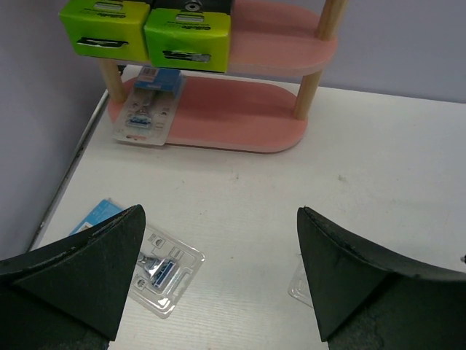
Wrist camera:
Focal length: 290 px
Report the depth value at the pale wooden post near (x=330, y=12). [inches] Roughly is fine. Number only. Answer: 16
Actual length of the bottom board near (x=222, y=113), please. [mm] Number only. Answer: 253
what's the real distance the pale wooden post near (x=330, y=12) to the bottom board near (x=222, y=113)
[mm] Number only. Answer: 249
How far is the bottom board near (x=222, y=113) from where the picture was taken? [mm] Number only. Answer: 559
